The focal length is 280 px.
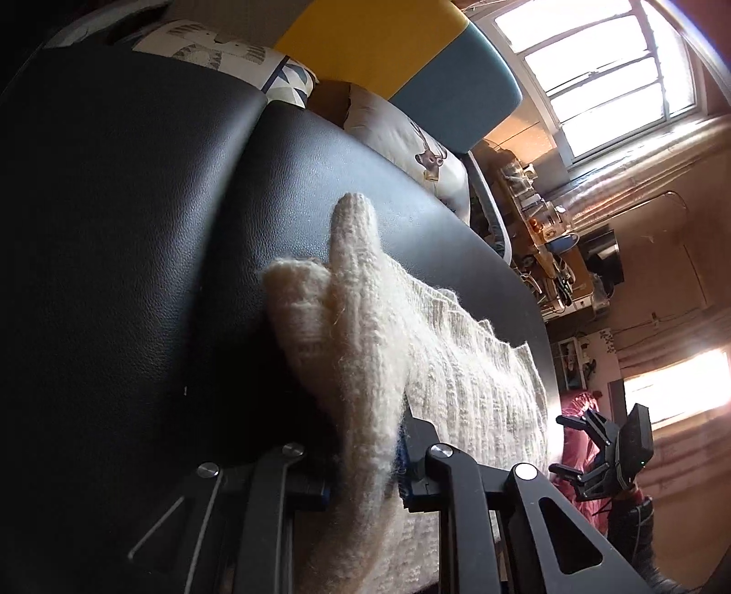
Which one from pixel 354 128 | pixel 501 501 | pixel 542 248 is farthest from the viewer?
pixel 542 248

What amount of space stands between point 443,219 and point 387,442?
40.7cm

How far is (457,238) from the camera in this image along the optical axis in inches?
16.87

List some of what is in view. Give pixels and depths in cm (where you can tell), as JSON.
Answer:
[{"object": "cream knit sweater", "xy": [457, 384]}, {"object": "deer-print cushion", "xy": [411, 142], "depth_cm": 63.9}, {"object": "yellow-and-blue chair", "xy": [411, 50]}, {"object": "black leather table", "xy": [137, 274], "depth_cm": 12.0}]

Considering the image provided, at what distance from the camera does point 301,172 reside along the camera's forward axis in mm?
234

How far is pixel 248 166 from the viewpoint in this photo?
19.6cm

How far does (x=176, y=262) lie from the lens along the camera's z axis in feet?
0.458

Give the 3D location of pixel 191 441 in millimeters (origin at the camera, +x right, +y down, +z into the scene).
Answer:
(-91, 63, 118)

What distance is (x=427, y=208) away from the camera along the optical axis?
388 millimetres

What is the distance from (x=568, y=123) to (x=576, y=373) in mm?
2205

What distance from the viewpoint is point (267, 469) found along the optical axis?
0.071 m

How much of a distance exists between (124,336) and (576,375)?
302.0 centimetres

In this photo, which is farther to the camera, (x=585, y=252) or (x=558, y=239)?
(x=585, y=252)

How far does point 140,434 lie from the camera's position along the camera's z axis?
0.098m

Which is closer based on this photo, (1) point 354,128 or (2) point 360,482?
(2) point 360,482

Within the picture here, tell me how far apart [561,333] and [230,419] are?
116.73 inches

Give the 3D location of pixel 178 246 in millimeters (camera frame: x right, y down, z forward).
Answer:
(-116, -46, 143)

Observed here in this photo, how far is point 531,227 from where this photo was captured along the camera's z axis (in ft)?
3.889
